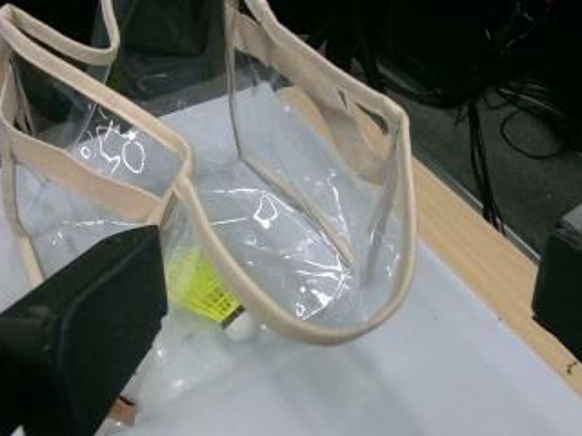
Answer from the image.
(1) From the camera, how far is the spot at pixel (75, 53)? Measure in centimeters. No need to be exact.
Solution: 24
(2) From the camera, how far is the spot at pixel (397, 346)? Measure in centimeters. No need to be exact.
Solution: 32
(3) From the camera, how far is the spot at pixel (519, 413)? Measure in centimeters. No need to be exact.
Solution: 29
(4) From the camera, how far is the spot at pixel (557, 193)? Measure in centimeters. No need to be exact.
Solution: 126
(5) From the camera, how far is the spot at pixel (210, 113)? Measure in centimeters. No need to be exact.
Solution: 49
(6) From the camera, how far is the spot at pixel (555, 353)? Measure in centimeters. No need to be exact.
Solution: 33
